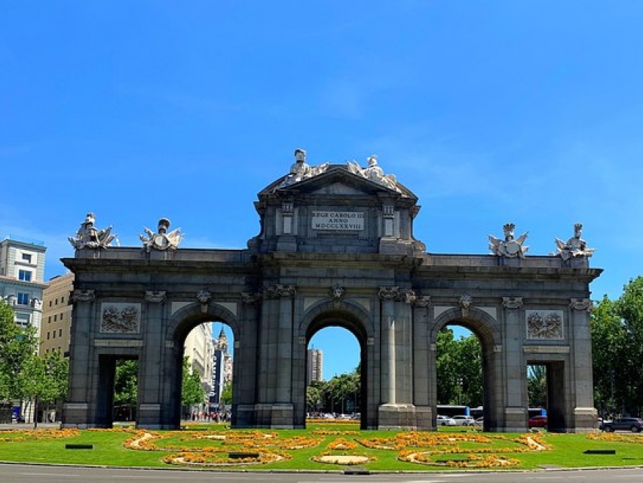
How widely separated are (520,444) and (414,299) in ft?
55.0

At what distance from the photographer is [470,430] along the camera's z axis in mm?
63758

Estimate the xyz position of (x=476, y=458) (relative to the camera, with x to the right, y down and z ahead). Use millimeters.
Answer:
(7393, 10370, 36126)

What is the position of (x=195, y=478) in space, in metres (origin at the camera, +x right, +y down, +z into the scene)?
(-4.70, 8.84, 28.59)

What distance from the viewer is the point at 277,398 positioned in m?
55.8

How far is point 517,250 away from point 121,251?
105ft

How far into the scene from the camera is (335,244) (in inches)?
2298

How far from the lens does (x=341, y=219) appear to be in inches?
2326

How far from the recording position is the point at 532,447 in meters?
43.8

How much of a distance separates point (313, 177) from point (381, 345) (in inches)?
546

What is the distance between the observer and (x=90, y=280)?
6083 centimetres

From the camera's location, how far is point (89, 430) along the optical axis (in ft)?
177

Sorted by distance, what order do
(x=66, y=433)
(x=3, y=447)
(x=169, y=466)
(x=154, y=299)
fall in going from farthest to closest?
1. (x=154, y=299)
2. (x=66, y=433)
3. (x=3, y=447)
4. (x=169, y=466)

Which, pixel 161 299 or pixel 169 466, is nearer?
pixel 169 466

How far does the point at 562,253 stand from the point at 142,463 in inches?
1576

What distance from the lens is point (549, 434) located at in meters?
54.9

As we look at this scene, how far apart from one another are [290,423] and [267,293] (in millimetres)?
9722

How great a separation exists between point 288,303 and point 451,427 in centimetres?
3043

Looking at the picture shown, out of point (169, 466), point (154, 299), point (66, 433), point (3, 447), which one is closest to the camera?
point (169, 466)

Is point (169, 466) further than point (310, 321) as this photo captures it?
No

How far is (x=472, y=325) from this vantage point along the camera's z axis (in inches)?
2477

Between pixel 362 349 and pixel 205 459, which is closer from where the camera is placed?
pixel 205 459

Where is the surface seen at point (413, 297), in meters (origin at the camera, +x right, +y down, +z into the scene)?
(7.21, 4.40, 59.33)
